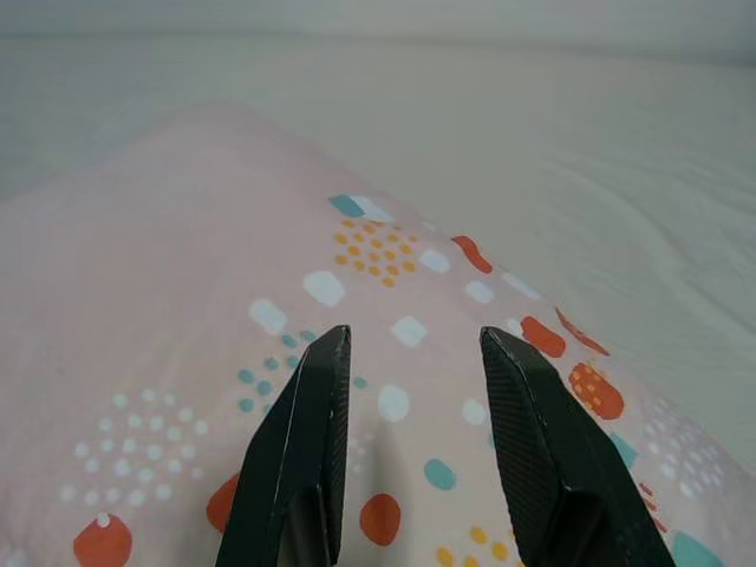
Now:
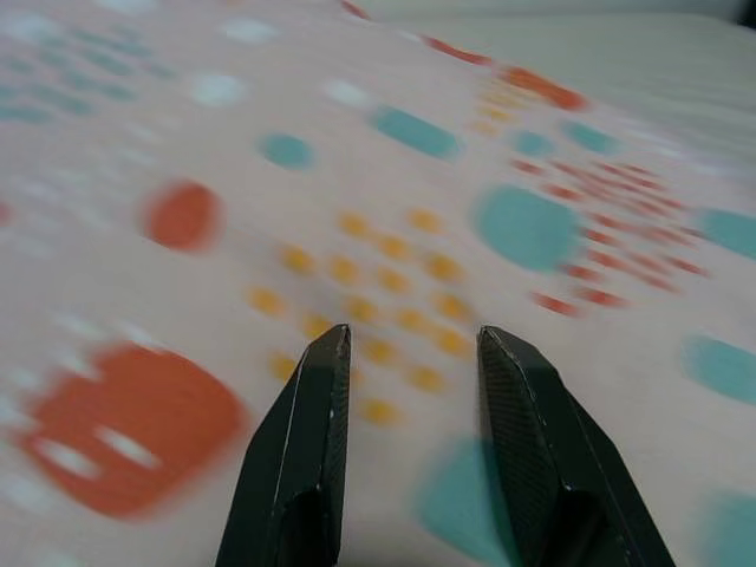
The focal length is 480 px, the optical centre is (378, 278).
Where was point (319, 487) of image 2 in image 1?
on the gripper
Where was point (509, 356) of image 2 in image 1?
on the gripper
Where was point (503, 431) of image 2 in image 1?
on the gripper
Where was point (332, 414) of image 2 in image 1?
on the gripper
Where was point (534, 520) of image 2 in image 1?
on the gripper
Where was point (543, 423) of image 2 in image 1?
on the gripper
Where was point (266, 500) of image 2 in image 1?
on the gripper
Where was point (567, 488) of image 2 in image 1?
on the gripper
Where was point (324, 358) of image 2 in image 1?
on the gripper
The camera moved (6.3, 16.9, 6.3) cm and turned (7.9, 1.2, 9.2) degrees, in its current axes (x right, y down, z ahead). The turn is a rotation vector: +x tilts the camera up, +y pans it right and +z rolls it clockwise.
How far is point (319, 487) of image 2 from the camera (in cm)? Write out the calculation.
In image 1: it moves with the camera, so can't triangulate
Depth ≈ 6.8 cm
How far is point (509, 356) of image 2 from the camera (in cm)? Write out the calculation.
In image 1: it moves with the camera, so can't triangulate
Depth ≈ 9.0 cm
